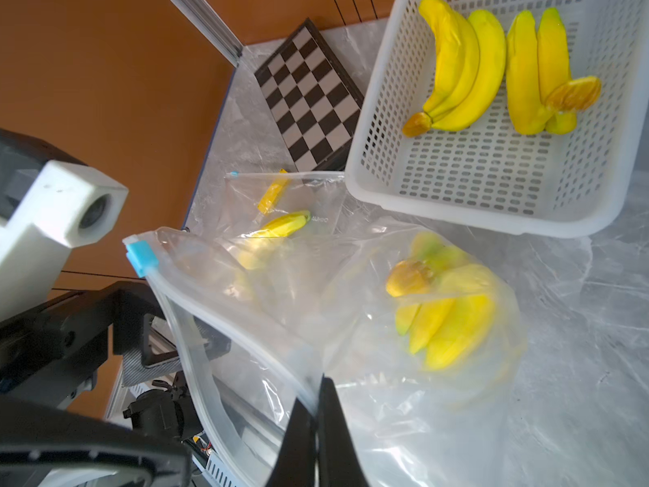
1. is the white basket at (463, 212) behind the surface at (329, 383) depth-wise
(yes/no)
yes
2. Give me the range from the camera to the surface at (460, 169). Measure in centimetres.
39.6 cm
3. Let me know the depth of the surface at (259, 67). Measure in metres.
0.604 m
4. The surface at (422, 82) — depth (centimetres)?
44.3 cm
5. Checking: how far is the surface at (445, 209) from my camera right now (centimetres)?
29.8 cm
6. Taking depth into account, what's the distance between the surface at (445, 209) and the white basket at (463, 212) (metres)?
0.017 m
